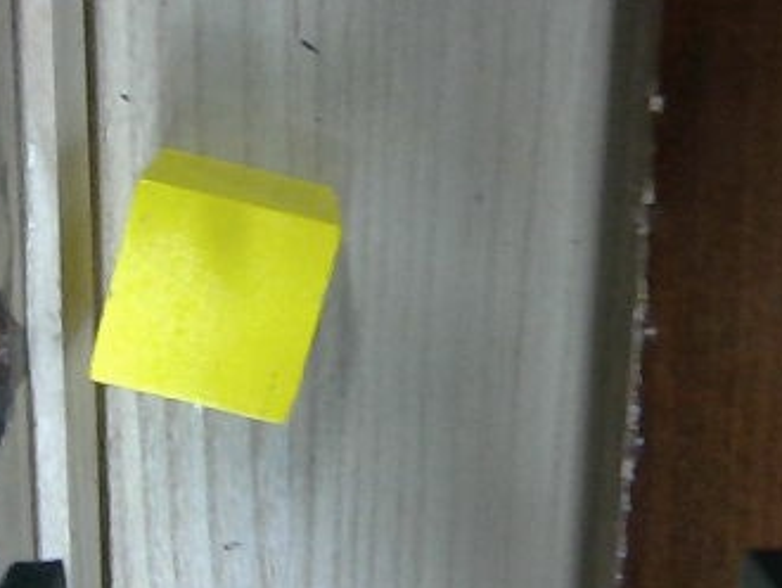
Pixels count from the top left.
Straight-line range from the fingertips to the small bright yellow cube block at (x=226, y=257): 99 millimeters.
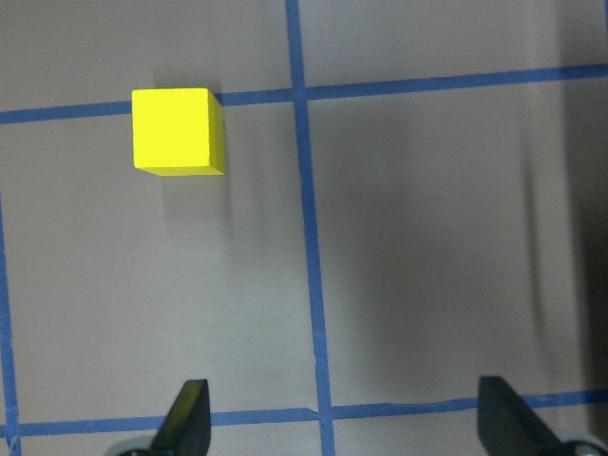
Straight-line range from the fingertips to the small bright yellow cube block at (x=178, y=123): 202 millimeters.
